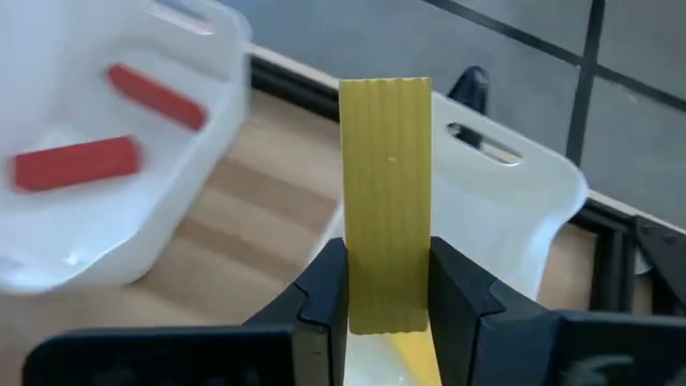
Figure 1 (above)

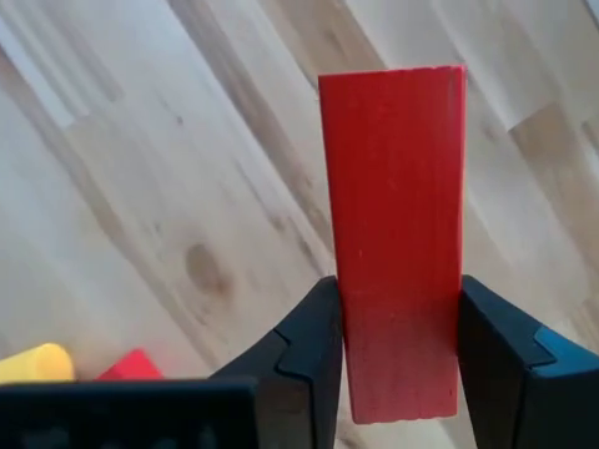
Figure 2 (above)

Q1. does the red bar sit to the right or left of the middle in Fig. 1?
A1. left

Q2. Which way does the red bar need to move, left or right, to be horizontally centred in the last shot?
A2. left

